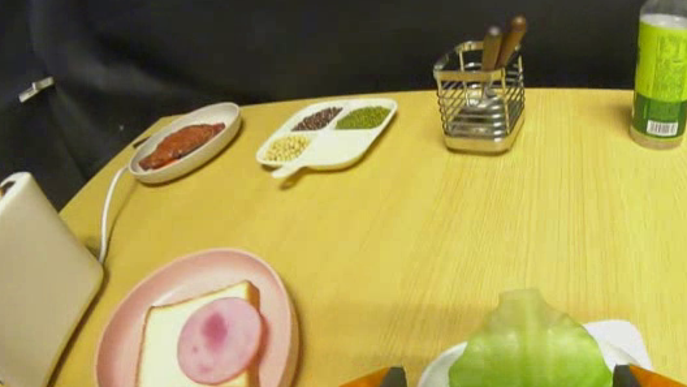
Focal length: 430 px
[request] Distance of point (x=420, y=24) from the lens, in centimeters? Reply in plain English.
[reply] From the lens, point (x=420, y=24) is about 61.0 cm away.
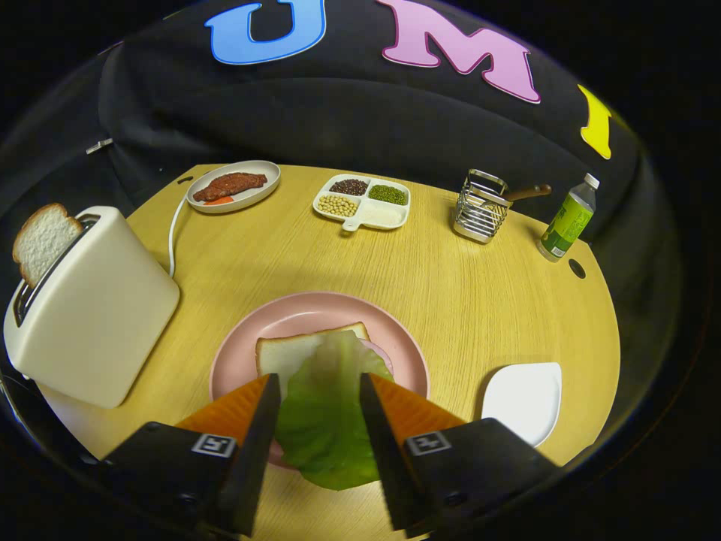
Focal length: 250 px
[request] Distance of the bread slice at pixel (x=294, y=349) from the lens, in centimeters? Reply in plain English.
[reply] From the lens, the bread slice at pixel (x=294, y=349) is about 21.3 cm away.
